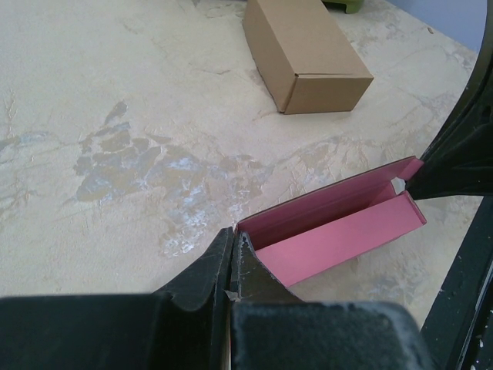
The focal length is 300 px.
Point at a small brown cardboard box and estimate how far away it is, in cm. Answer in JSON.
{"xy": [312, 71], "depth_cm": 30.3}
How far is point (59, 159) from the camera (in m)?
0.26
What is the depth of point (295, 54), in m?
0.31
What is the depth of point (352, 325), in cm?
3.2
